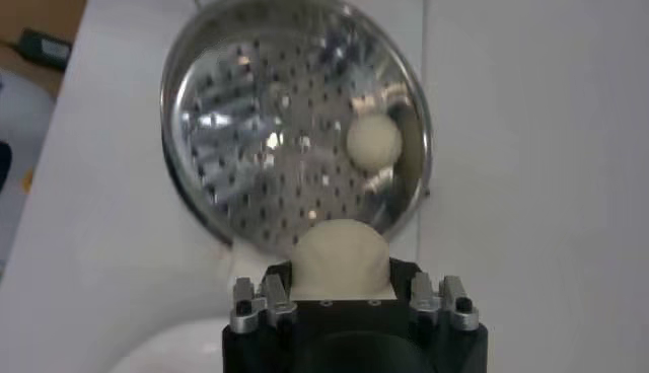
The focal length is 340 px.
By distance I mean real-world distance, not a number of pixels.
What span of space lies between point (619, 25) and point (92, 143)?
1.242 metres

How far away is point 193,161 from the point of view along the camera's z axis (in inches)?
14.05

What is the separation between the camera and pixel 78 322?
16.13 inches

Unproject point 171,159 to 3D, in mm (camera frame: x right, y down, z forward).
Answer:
(-159, -34, 342)

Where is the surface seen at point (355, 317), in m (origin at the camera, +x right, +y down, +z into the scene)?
(0.013, 0.058, 0.155)

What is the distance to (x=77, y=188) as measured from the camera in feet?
1.426

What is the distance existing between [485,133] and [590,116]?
1.145 ft

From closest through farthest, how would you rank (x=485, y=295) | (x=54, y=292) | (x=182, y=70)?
(x=182, y=70)
(x=54, y=292)
(x=485, y=295)

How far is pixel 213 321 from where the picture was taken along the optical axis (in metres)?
0.452

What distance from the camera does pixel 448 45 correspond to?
0.718 metres

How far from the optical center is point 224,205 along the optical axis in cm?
36.5

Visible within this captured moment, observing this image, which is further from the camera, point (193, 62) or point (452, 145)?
point (452, 145)

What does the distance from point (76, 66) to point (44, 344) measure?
14.27 inches

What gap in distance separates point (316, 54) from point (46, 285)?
17.53 inches

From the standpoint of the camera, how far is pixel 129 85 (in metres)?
0.482

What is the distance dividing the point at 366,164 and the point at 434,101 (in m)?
0.336

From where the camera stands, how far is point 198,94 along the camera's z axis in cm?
37.3

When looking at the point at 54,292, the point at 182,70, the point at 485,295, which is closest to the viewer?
the point at 182,70

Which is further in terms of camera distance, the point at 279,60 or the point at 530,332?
the point at 530,332

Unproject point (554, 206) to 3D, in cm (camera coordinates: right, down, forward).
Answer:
(47.7, 2.8, 69.6)

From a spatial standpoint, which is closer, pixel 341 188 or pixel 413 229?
pixel 341 188

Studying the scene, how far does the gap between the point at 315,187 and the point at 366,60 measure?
18.1 centimetres

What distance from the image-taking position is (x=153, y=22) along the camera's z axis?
20.16 inches
